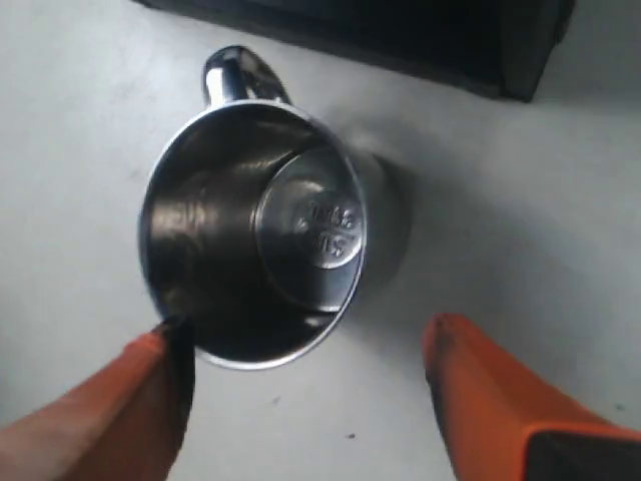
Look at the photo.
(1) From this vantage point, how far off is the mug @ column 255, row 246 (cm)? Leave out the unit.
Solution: 22.2
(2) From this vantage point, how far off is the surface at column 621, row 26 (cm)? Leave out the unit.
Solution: 18.4
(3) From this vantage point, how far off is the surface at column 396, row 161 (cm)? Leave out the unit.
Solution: 21.6
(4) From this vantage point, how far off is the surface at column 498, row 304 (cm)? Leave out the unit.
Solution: 19.9
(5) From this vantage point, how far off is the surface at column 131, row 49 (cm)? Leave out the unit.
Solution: 27.4
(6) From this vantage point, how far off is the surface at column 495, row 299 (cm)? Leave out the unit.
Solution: 20.0
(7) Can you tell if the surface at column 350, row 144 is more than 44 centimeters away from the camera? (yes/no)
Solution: No.
